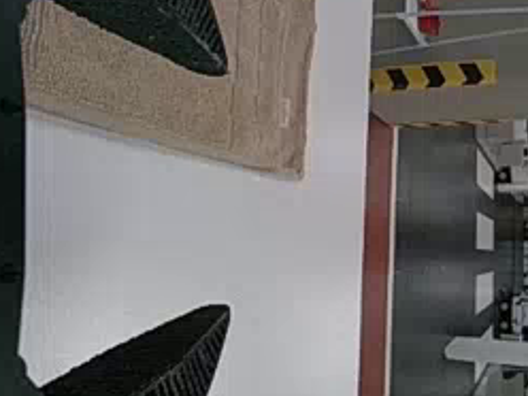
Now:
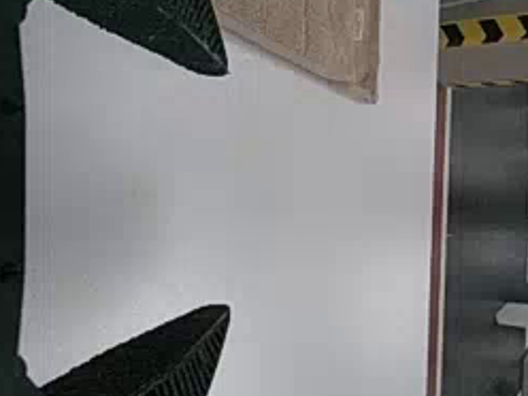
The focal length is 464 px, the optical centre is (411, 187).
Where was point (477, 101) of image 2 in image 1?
[424, 139]
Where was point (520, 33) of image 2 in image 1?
[461, 79]
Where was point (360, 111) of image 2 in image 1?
[287, 188]
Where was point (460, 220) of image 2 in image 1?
[409, 255]
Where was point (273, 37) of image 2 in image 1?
[199, 139]
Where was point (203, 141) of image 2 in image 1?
[127, 244]
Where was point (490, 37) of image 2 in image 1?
[433, 82]
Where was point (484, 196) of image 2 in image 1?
[431, 232]
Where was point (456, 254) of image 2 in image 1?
[403, 290]
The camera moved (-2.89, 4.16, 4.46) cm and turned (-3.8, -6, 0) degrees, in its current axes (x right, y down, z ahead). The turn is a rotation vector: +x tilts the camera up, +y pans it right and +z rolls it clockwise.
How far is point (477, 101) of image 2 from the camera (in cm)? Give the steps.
In image 1: (424, 139)
Lens distortion: small
With the camera's turn undone = (424, 139) rotated by (3.8, 6, 0) degrees = (473, 107)
Parallax in y = 107 - 101 = 6 px, too small to triangulate
Depth ≈ 396.4 cm
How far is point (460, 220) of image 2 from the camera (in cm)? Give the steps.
In image 1: (409, 255)
Lens distortion: small
With the camera's turn undone = (409, 255) rotated by (3.8, 6, 0) degrees = (458, 224)
Parallax in y = 224 - 220 = 4 px, too small to triangulate
Depth ≈ 352.8 cm
